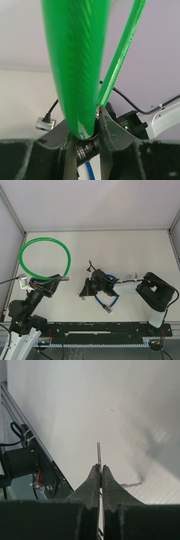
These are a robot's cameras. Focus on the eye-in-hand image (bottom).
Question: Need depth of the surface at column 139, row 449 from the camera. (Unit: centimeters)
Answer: Approximately 16.2 cm.

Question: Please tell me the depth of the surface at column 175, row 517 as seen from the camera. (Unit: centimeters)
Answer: Approximately 3.1 cm.

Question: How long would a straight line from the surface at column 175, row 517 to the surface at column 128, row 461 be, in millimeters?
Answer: Approximately 149 mm.

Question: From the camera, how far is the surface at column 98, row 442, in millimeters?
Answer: Approximately 211 mm.

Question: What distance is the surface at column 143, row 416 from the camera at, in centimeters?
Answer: Approximately 15.0 cm.

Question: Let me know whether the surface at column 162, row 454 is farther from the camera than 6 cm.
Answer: Yes.

